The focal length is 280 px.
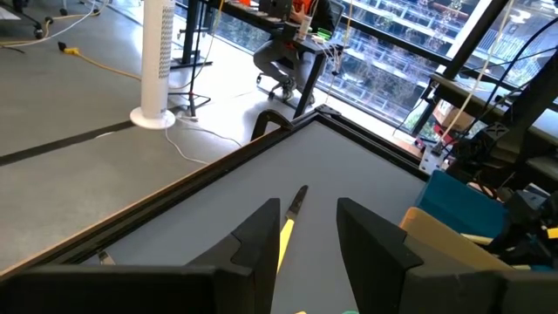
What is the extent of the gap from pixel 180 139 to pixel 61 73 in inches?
45.95

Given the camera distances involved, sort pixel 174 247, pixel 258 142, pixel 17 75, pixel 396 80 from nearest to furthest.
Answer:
1. pixel 174 247
2. pixel 258 142
3. pixel 17 75
4. pixel 396 80

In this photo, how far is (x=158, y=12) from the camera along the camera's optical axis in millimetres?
1561

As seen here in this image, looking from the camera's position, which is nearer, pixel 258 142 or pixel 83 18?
pixel 258 142

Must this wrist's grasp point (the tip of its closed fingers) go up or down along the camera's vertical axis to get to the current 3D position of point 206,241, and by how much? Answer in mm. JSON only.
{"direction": "down", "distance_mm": 82}

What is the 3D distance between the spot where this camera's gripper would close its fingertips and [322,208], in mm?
370

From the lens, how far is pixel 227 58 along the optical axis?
3.50 m

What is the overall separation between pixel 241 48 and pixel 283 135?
3.26 m

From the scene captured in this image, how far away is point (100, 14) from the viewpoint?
3.45 m

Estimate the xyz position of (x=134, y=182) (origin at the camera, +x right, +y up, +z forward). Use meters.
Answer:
(-0.782, -0.121, 1.494)

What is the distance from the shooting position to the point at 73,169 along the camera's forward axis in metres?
1.44

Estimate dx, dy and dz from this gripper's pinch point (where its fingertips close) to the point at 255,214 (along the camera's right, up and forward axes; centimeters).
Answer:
(-1.8, 0.2, -2.1)

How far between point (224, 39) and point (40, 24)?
182.1 centimetres

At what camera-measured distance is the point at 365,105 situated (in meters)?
3.38

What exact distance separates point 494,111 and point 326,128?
1.936ft

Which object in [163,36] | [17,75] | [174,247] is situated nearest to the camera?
[174,247]

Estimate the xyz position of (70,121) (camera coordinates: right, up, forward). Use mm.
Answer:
(-1318, 239, 1739)

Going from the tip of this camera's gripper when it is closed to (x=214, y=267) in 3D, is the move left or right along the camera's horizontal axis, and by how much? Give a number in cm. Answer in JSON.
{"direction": "left", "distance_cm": 1.9}

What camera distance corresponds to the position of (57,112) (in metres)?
1.77

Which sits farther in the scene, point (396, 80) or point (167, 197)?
point (396, 80)

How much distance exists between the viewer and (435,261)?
0.06 metres

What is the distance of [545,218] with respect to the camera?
39.6 centimetres

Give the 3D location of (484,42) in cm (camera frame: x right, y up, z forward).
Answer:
(177.0, 102.8, 243.9)

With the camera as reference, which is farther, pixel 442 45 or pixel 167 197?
pixel 442 45

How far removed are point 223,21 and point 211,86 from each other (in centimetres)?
123.5

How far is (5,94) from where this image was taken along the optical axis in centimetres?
176.6

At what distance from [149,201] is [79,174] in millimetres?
1382
